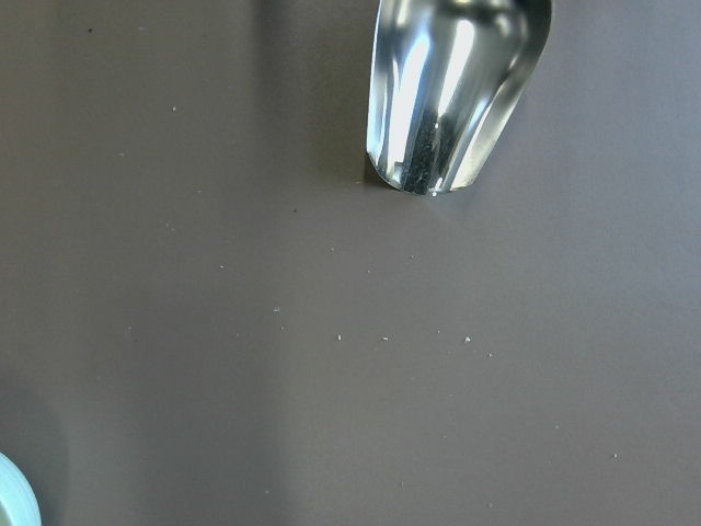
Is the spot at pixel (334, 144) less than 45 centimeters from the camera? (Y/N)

Y.

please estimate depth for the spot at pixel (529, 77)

About 30.1 centimeters.

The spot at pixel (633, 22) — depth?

About 32.1 centimeters.

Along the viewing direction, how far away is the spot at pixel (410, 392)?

About 31.6 centimeters.

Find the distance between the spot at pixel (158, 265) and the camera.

About 30.9 centimeters.

